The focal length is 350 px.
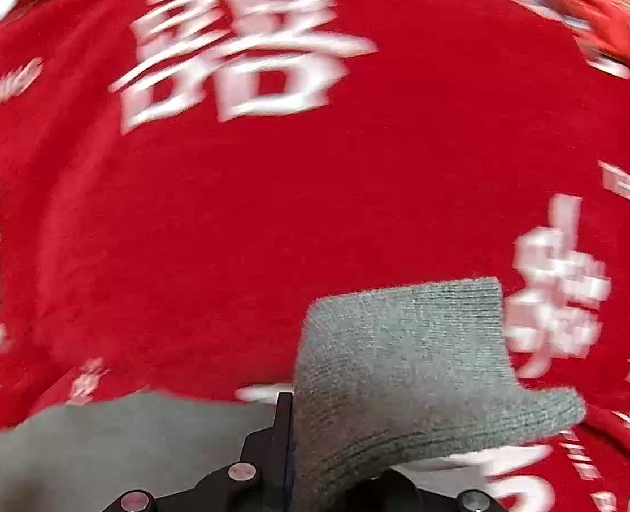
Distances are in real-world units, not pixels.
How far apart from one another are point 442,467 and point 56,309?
462mm

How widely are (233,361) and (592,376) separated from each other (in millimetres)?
499

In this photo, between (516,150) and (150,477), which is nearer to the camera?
(150,477)

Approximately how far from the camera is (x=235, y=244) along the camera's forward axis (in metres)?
0.30

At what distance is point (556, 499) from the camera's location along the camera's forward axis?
0.23 metres

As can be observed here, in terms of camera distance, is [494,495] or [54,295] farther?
[54,295]

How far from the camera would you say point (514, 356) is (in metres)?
0.34

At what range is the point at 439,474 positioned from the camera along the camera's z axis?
0.27m

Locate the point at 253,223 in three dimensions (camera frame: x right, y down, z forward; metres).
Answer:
(-0.054, -0.029, 0.303)

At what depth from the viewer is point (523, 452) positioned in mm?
303

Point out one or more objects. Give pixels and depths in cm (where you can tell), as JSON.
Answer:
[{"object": "grey garment", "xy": [401, 360]}, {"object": "red cloth", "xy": [254, 202], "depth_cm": 30.1}]

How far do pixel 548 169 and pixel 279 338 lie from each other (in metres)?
0.34

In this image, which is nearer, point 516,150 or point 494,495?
point 494,495

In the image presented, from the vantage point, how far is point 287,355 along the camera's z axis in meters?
0.33

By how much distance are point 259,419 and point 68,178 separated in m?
0.35

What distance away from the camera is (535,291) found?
0.32 metres

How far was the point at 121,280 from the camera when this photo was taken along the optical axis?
1.022 feet

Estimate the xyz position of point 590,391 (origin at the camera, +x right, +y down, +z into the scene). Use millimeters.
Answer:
(426, 181, 376)
